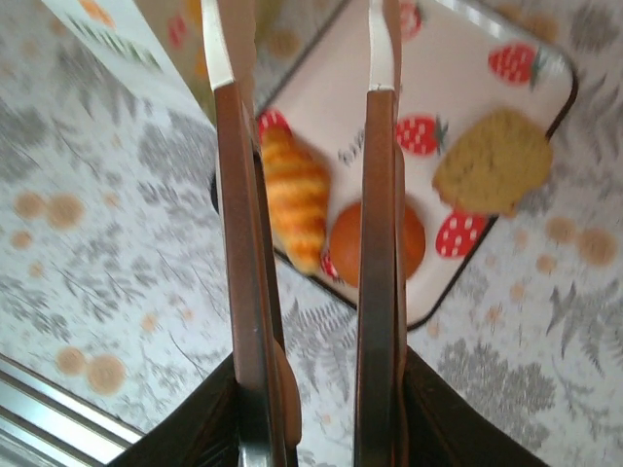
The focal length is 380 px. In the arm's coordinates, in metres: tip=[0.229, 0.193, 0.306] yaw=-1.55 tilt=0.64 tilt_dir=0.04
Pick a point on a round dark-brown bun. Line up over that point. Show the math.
Round dark-brown bun: at (345, 243)
Spot straight below the gripper: (323, 316)
Offset right in the image ~ 0.021 m
Offset up in the image ~ 0.069 m
Image right, in the arm's axes = (cos(yaw), sin(yaw)) = (cos(-1.55), sin(-1.55)) = (0.021, -1.000)
Image up, in the arm's axes = (-sin(yaw), cos(yaw)) = (1.000, 0.021)
Move = offset right * image right + offset up * image up = 0.021 * (0.021, -1.000) + 0.069 * (1.000, 0.021) = (0.069, -0.020) m
New position = tip + move = (0.229, 0.193) + (0.069, -0.020) = (0.298, 0.173) m
Distance to move = sqrt(0.069**2 + (-0.020)**2) = 0.072 m
Lined up already (within 0.02 m)? 0.072 >= 0.02, so no
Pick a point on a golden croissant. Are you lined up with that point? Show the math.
Golden croissant: at (292, 199)
Spot straight below the gripper: (323, 316)
Offset right in the image ~ -0.026 m
Offset up in the image ~ 0.109 m
Image right, in the arm's axes = (cos(yaw), sin(yaw)) = (cos(-1.55), sin(-1.55)) = (0.021, -1.000)
Image up, in the arm's axes = (-sin(yaw), cos(yaw)) = (1.000, 0.021)
Move = offset right * image right + offset up * image up = -0.026 * (0.021, -1.000) + 0.109 * (1.000, 0.021) = (0.108, 0.028) m
New position = tip + move = (0.229, 0.193) + (0.108, 0.028) = (0.337, 0.221) m
Distance to move = sqrt(0.108**2 + 0.028**2) = 0.112 m
Lined up (within 0.02 m)? 0.112 >= 0.02, so no
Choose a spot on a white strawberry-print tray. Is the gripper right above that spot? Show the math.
White strawberry-print tray: at (458, 73)
Spot straight below the gripper: (323, 316)
Offset right in the image ~ 0.154 m
Offset up in the image ~ 0.262 m
Image right, in the arm's axes = (cos(yaw), sin(yaw)) = (cos(-1.55), sin(-1.55)) = (0.021, -1.000)
Image up, in the arm's axes = (-sin(yaw), cos(yaw)) = (1.000, 0.021)
Move = offset right * image right + offset up * image up = 0.154 * (0.021, -1.000) + 0.262 * (1.000, 0.021) = (0.265, -0.148) m
New position = tip + move = (0.229, 0.193) + (0.265, -0.148) = (0.494, 0.045) m
Distance to move = sqrt(0.265**2 + (-0.148)**2) = 0.304 m
Lined up (within 0.02 m)? 0.304 >= 0.02, so no
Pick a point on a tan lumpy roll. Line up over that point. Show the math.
Tan lumpy roll: at (492, 161)
Spot straight below the gripper: (323, 316)
Offset right in the image ~ 0.170 m
Offset up in the image ~ 0.149 m
Image right, in the arm's axes = (cos(yaw), sin(yaw)) = (cos(-1.55), sin(-1.55)) = (0.021, -1.000)
Image up, in the arm's axes = (-sin(yaw), cos(yaw)) = (1.000, 0.021)
Move = offset right * image right + offset up * image up = 0.170 * (0.021, -1.000) + 0.149 * (1.000, 0.021) = (0.153, -0.167) m
New position = tip + move = (0.229, 0.193) + (0.153, -0.167) = (0.382, 0.026) m
Distance to move = sqrt(0.153**2 + (-0.167)**2) = 0.226 m
Lined up already (within 0.02 m)? 0.226 >= 0.02, so no
